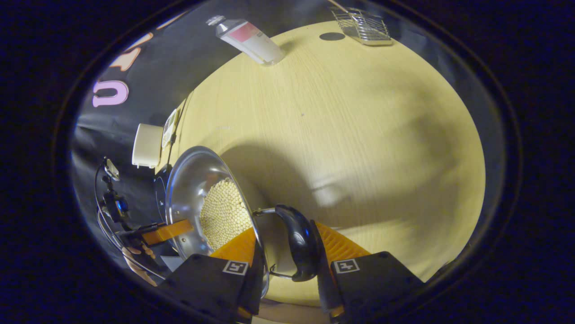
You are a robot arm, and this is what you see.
Looking at this photo, what's the depth of point (343, 85) in centimeters? Format: JSON
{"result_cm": 16.7}

the camera and point (251, 258) more than 5.7 cm apart? Format: JSON
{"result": true}

Not the pixel distance, the real one: how far is point (391, 241) from point (229, 140) in centimeters? Format: JSON
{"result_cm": 31.6}

Point (391, 241) and point (231, 118): which is further from the camera? Format: JSON
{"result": "point (231, 118)"}

